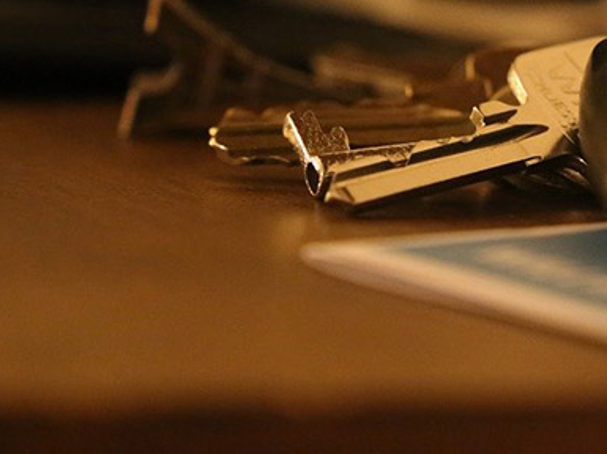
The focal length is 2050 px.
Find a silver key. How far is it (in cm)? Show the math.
Pixel: (458, 155)
Edge pixels: (306, 183), (577, 101)
Span in the image = √((577 − 306)² + (183 − 101)²) = 283 px
Real span ≈ 4.9 cm
Distance = focal length × real span ÷ span in the image = 2050 × 4.9 ÷ 283 = 35.5 cm
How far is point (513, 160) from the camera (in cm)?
34.8
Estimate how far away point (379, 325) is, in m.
0.28
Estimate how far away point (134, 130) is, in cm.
42.8
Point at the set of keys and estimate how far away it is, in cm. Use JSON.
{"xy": [585, 131], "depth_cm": 32.8}
